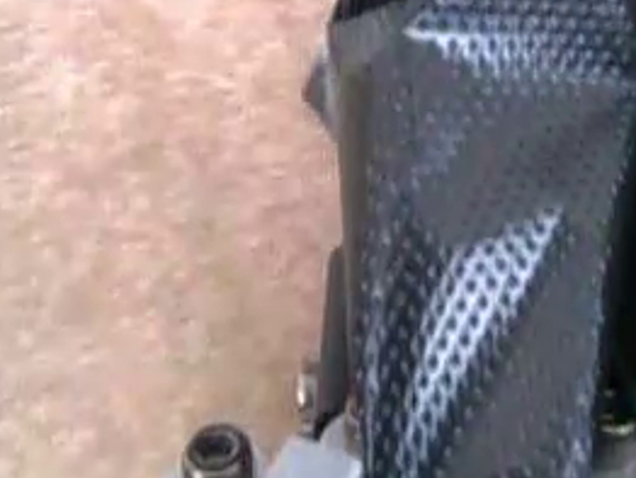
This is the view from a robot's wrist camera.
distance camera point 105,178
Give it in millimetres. 358 mm
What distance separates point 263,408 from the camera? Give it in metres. 0.338 m
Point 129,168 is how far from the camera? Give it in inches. 14.1 in
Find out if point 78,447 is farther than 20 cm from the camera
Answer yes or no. yes
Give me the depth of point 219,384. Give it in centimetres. 34.0 cm
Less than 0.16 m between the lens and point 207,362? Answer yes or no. no
